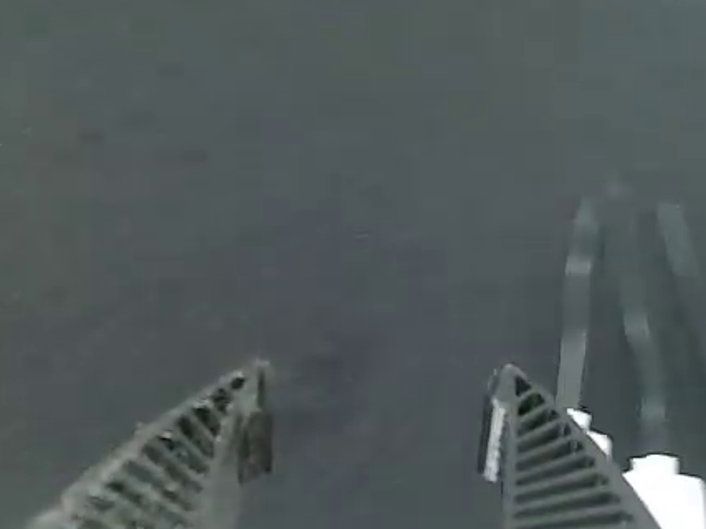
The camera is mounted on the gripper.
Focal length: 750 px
Prompt: Camera distance of point [192, 227] in inches? Round it. Digits only.
Response: 13

Prompt: From the camera's point of view, which is nearer: point [589, 33] or point [134, 402]?
Response: point [134, 402]

Prompt: Let me know the depth of point [38, 157]. Measure in inches. Round it. Digits only.
Response: 13

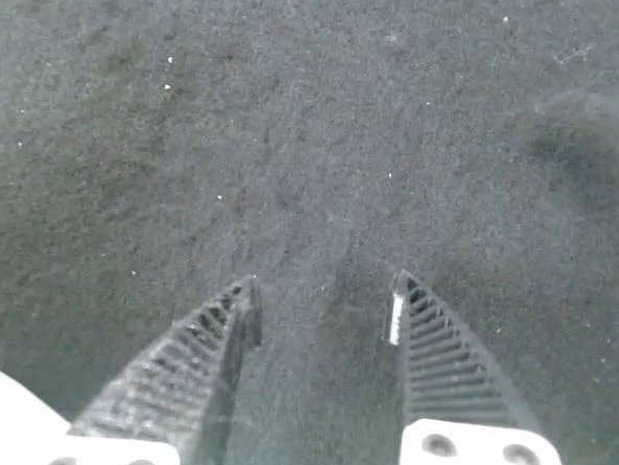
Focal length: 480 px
Prompt: Camera distance of point [253, 104] in inches? Round it. Digits only.
Response: 6

Prompt: From the camera's point of view, which is nearer: point [423, 439] or point [311, 305]?
Response: point [423, 439]

Prompt: Let me know the depth of point [77, 147]. Measure in inches. Round it. Digits only.
Response: 7

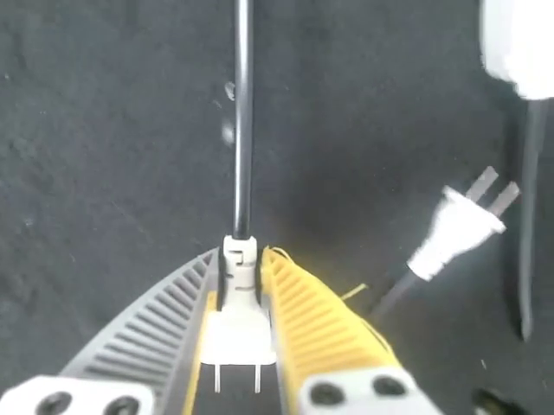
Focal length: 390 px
Prompt: Camera distance of point [398, 24] in inches? Round it. Digits only.
Response: 5

Prompt: From the camera's point of view, which is nearer: point [468, 394] or point [548, 287]?
Response: point [548, 287]

Prompt: Let me know the depth of point [119, 169]. Measure in inches. Round it. Digits only.
Response: 6

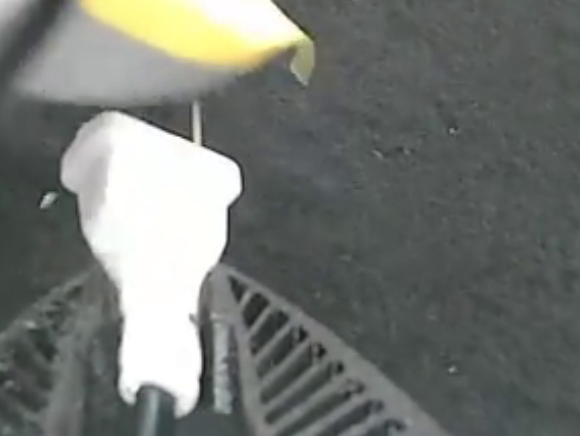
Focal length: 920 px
Prompt: Camera distance of point [385, 416] in inches? Round it. Digits only.
Response: 4

Prompt: From the camera's point of view, which is nearer: point [15, 265] or point [157, 190]?
Response: point [157, 190]

Prompt: Let me know the depth of point [566, 284]. Measure in inches. Round it. Digits only.
Response: 9

